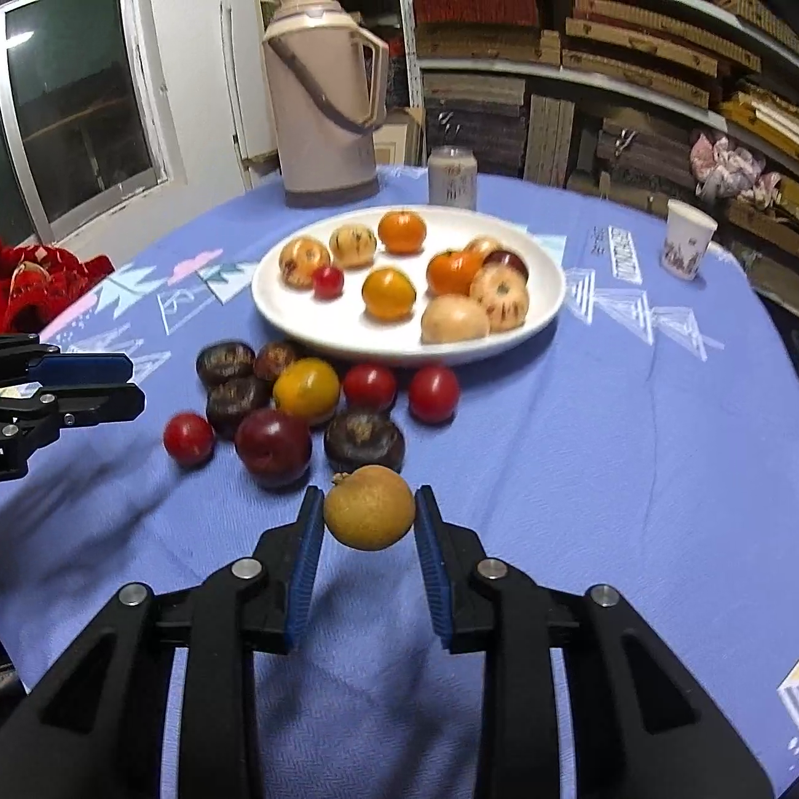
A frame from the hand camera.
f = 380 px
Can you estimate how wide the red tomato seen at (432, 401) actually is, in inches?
Approximately 1.1 in
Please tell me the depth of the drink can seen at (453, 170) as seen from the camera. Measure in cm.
Approximately 39.7 cm
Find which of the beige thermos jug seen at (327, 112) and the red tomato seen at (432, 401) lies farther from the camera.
The beige thermos jug
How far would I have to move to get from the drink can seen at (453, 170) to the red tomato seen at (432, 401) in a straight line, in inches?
Approximately 14.0 in
